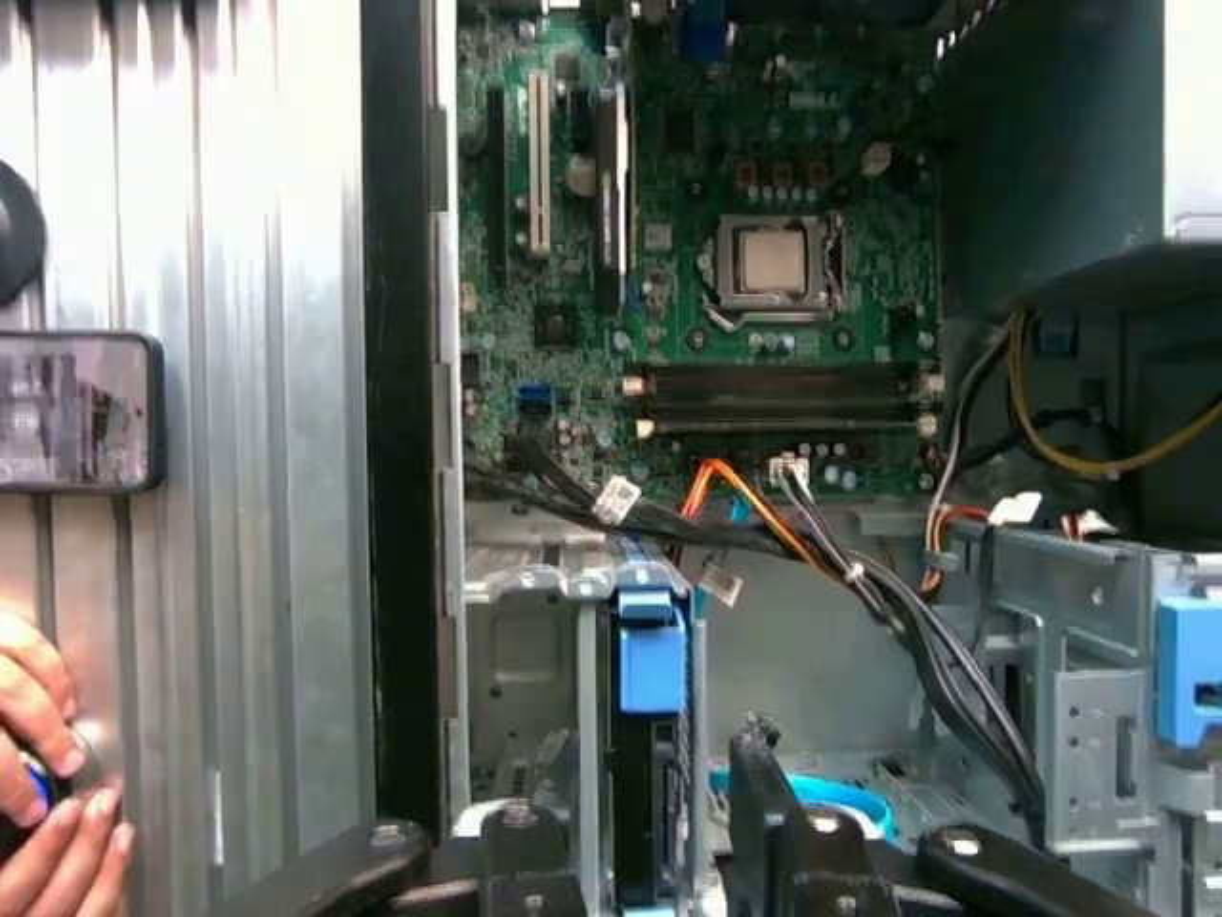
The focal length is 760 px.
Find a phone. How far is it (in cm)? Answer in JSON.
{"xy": [77, 409], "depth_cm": 36.8}
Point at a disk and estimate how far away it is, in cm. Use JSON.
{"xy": [648, 726], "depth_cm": 24.7}
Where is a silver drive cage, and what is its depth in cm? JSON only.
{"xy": [539, 669], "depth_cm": 39.4}
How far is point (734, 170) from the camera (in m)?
0.379
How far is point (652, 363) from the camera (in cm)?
36.8
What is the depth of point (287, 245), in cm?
38.3
